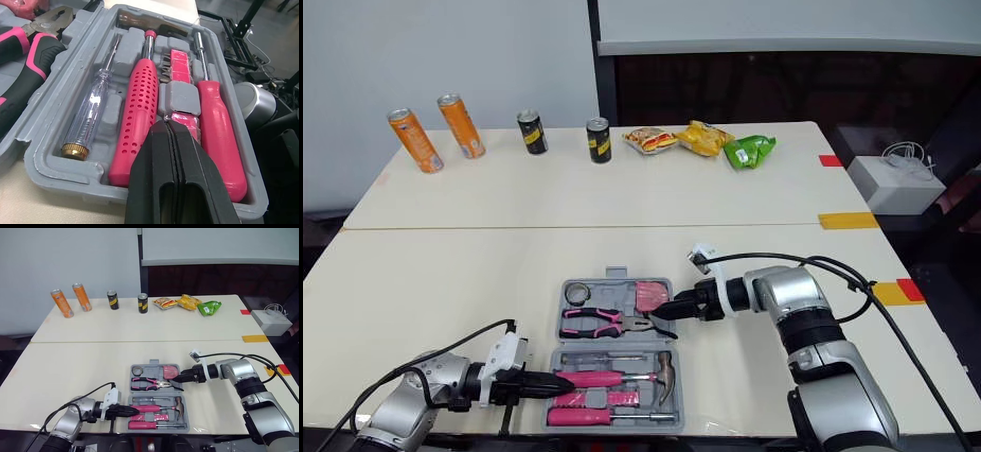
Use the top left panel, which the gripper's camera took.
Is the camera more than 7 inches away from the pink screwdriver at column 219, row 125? no
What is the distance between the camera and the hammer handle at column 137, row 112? 0.109 meters
